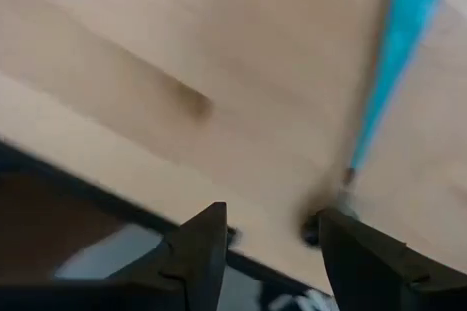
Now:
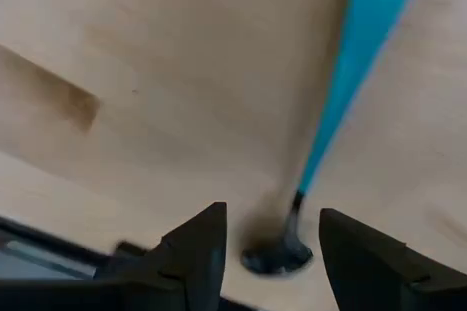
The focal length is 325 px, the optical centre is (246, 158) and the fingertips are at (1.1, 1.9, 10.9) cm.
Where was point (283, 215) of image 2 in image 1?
[336, 190]
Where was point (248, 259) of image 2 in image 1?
[307, 231]
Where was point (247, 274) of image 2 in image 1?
[304, 247]
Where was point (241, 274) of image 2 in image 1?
[299, 248]
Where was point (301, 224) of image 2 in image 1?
[352, 196]
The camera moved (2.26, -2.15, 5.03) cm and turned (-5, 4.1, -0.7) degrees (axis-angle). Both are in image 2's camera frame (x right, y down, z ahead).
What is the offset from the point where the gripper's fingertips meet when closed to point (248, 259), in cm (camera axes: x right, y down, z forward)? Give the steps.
Match in image 1: (307, 231)
Lens distortion: small
With the camera's turn undone = (307, 231) rotated by (5, -4.1, 0.7) degrees = (282, 202)
Disparity in y = 202 - 259 = -57 px
Pixels from centre = 202 - 158 = 44 px
Depth = (focal length · move down - pixels from centre · move ahead) / disparity = (325 · (-2.15) - 44 · 5.03) / (-57) = (-698.75 - 221.32) / (-57) = -920.07 / (-57) = 16.1 cm
Right of the camera = (x - centre x) · depth / focal length = (248 - 246) · 16.1 / 325 = 0.1 cm
Down from the camera = (y - centre y) · depth / focal length = (259 - 158) · 16.1 / 325 = 5.0 cm
Offset = (right, down, depth) - fingertips = (0.1, 5.0, 16.1) - (1.1, 1.9, 10.9) = (-1.0, 3.1, 5.2) cm
Is that point where the fingertips would close? no
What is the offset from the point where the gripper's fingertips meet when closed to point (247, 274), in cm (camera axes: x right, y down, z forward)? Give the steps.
Match in image 1: (304, 247)
Lens distortion: small
With the camera's turn undone = (304, 247) rotated by (5, -4.1, 0.7) degrees = (278, 217)
Disparity in y = 217 - 274 = -57 px
Pixels from centre = 217 - 158 = 59 px
Depth = (focal length · move down - pixels from centre · move ahead) / disparity = (325 · (-2.15) - 59 · 5.03) / (-57) = (-698.75 - 296.77) / (-57) = -995.52 / (-57) = 17.5 cm
Right of the camera = (x - centre x) · depth / focal length = (247 - 246) · 17.5 / 325 = 0.1 cm
Down from the camera = (y - centre y) · depth / focal length = (274 - 158) · 17.5 / 325 = 6.2 cm
Offset = (right, down, depth) - fingertips = (0.1, 6.2, 17.5) - (1.1, 1.9, 10.9) = (-1.0, 4.3, 6.6) cm
Is that point where the fingertips would close? no
